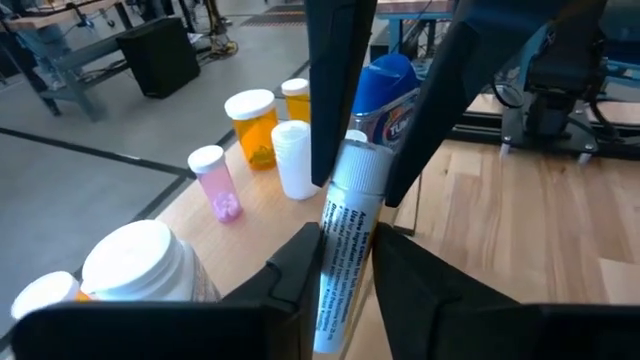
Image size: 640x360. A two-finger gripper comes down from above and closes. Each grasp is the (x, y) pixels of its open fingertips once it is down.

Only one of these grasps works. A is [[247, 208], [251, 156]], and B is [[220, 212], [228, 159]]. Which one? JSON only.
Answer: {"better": "B", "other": "slips"}

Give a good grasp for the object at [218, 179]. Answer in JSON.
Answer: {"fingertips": [[189, 198], [247, 174]]}

